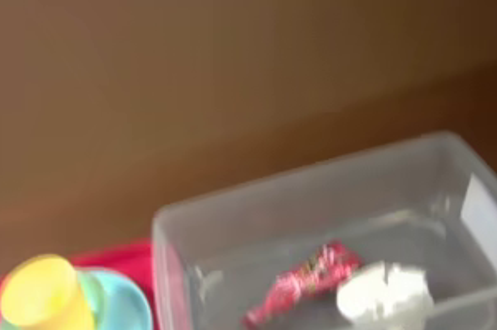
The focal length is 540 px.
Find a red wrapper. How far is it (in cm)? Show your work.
Pixel: (332, 264)
Edges: (245, 324), (351, 251)
Size in the image = √((351 - 245)² + (324 - 251)²) = 129 px
True size ≈ 13.3 cm
Depth = focal length · true size / size in the image = 540 · 13.3 / 129 = 55.7 cm
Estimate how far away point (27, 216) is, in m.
0.733
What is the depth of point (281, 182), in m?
0.533
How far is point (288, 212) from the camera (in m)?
0.558
